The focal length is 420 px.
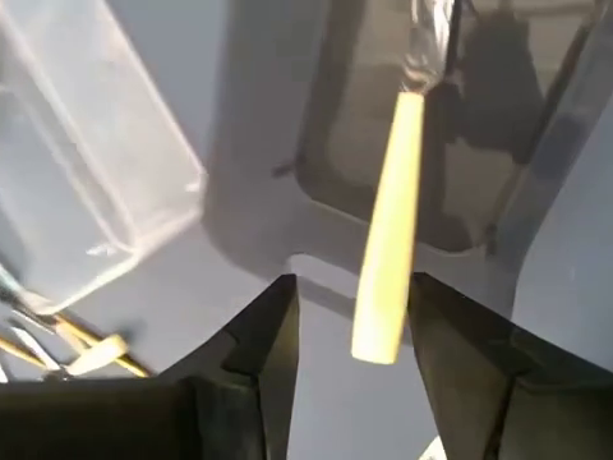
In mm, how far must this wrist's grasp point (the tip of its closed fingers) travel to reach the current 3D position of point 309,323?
191

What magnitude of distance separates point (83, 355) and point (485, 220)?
1.308 ft

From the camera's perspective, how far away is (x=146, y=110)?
0.285 m

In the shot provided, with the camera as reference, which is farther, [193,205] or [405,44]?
[193,205]

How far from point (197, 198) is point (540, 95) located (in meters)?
0.218

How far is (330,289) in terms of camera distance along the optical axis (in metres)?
0.277

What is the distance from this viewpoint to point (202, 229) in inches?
11.90

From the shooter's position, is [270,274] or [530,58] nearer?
[530,58]

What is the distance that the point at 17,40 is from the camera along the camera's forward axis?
304 millimetres

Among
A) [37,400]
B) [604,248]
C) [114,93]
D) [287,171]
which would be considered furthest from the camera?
[114,93]

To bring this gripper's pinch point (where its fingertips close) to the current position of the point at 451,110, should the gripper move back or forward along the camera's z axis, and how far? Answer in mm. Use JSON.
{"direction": "forward", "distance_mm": 99}

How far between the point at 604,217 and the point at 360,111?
0.436 feet

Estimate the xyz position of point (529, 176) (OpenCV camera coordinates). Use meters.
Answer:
(0.112, -0.027, 0.204)

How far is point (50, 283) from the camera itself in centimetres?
40.7

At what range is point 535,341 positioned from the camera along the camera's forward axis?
0.228ft

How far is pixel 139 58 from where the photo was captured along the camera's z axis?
0.272 metres

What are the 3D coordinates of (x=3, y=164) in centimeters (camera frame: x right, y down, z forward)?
(-27.4, -5.9, 37.0)

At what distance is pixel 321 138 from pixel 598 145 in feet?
0.453

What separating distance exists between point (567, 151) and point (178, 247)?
0.857 ft

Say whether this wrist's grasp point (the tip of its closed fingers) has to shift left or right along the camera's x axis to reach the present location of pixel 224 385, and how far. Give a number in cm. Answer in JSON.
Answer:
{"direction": "left", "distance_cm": 2.2}

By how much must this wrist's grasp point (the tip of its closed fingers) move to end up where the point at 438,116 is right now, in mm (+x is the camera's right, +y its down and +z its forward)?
(57, -77, 102)

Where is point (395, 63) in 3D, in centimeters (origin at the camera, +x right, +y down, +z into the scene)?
(4.6, -8.6, 21.1)

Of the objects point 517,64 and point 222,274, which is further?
point 222,274

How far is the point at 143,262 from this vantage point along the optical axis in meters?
0.341

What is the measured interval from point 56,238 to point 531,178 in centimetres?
38.4

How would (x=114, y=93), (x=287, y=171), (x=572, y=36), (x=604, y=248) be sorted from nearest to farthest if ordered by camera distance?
(x=572, y=36)
(x=604, y=248)
(x=287, y=171)
(x=114, y=93)

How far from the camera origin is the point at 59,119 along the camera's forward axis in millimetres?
322
